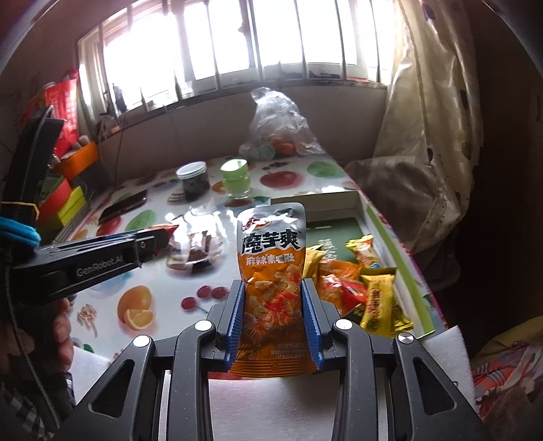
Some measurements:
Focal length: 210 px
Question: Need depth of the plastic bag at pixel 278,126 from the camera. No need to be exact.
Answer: Roughly 486 mm.

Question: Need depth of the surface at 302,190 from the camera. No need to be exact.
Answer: Roughly 406 mm.

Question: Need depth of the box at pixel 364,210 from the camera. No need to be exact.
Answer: Roughly 298 mm.

